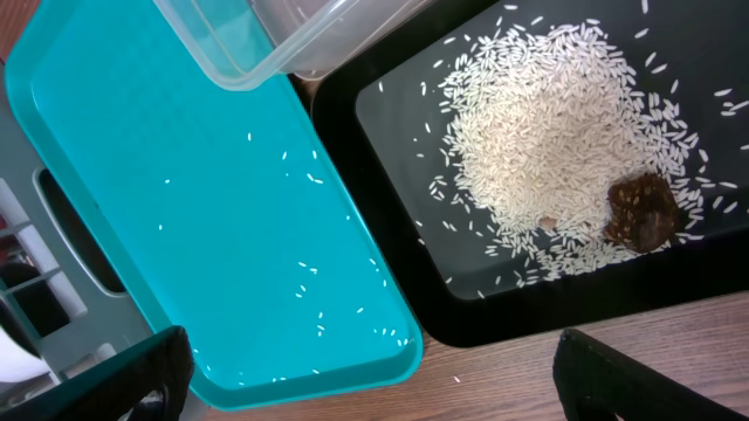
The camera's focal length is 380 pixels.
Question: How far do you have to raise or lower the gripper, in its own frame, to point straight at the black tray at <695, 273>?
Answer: 1.8 in down

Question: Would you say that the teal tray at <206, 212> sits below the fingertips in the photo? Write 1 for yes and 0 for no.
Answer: 0

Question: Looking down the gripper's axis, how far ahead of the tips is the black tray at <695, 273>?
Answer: Approx. 4.0 in

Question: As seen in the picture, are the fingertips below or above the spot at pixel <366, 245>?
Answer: Below

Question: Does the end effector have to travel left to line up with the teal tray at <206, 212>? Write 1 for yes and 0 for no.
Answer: 1

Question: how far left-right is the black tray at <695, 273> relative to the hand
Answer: 7.0 in to the right

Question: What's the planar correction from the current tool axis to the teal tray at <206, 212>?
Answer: 5.9 in to the left / 2.8 in down

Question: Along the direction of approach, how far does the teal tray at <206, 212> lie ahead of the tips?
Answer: Approx. 9.2 in

